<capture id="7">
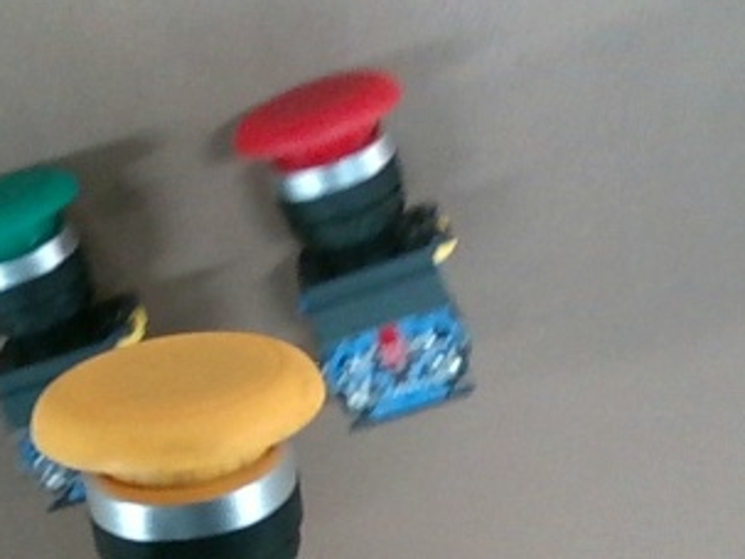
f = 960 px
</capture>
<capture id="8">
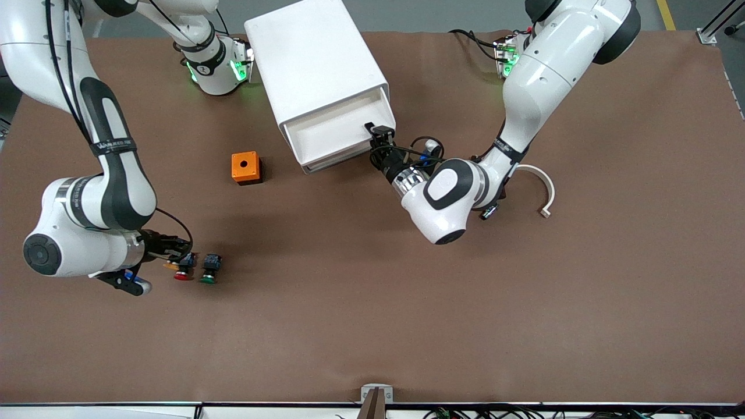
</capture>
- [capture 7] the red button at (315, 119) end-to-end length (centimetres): 3.8
